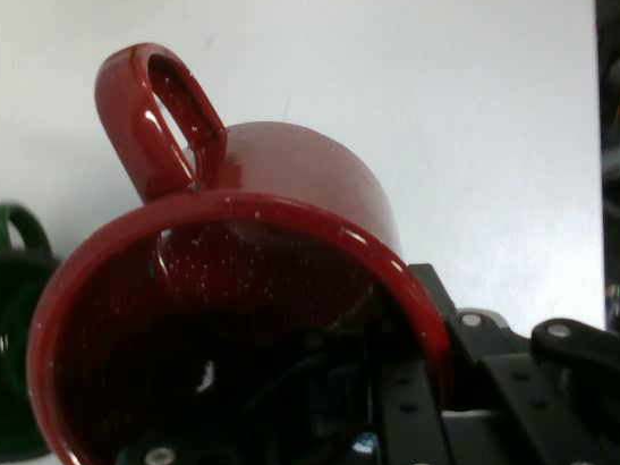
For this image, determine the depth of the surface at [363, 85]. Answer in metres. 0.365 metres
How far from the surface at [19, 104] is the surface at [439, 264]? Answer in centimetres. 23.4 centimetres
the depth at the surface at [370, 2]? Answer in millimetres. 368 millimetres
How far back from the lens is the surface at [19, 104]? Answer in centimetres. 35.4 centimetres
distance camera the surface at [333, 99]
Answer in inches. 14.3 inches
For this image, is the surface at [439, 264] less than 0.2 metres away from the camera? No
